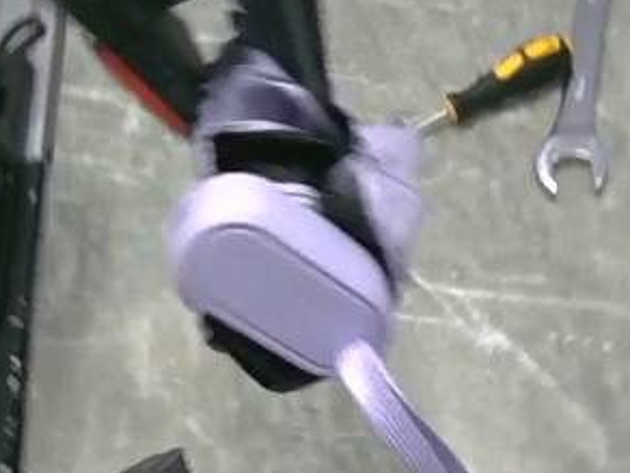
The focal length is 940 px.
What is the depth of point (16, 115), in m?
0.594
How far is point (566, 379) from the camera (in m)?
0.506
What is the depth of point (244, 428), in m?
0.507
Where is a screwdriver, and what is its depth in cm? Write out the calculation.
Pixel: (536, 65)
Endpoints: (444, 106), (571, 51)
Size in the image = √((571 - 444)² + (106 - 51)²) = 138 px
Actual size ≈ 8.4 cm
Distance from the camera = focal length · actual size / size in the image = 940 · 8.4 / 138 = 57.2 cm
